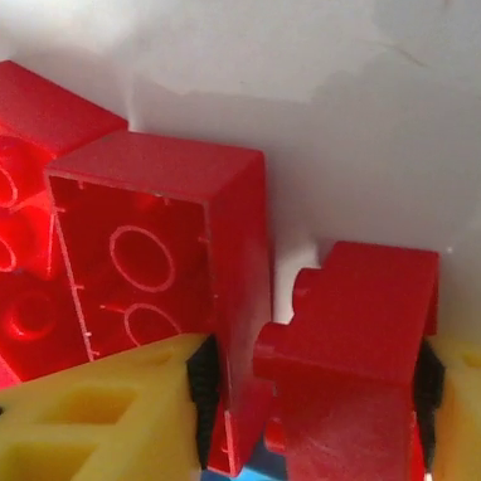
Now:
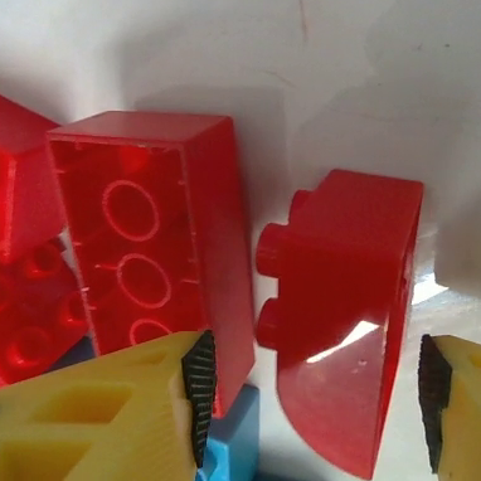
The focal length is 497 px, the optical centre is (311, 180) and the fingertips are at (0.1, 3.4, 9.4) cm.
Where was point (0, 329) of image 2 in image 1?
[43, 356]
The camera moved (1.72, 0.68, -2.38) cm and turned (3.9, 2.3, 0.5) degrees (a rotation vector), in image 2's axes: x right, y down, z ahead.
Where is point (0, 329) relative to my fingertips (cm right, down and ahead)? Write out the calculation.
In image 1: (43, 356)
Lens distortion: small
Without the rotation = (43, 356) rotated by (-3.9, -2.3, -0.5) degrees = (11, 402)
Shift in y = 402 − 329 = 73 px
Pixels from centre = 402 − 180 = 222 px
Depth = (focal length × move down − pixels from centre × move ahead) ÷ shift = (497 × 0.68 − 222 × (-2.38)) ÷ 73 = (337.96 − (-528.36)) ÷ 73 = 866.32 ÷ 73 = 11.9 cm
Right of the camera = (x − centre x) × depth ÷ focal length = (0 − 311) × 11.9 ÷ 497 = -7.4 cm
Down from the camera = (y − centre y) × depth ÷ focal length = (329 − 180) × 11.9 ÷ 497 = 3.6 cm
Offset = (right, down, depth) − fingertips = (-7.4, 3.6, 11.9) − (0.1, 3.4, 9.4) = (-7.5, 0.2, 2.5) cm
Would the fingertips close on that exact spot? no
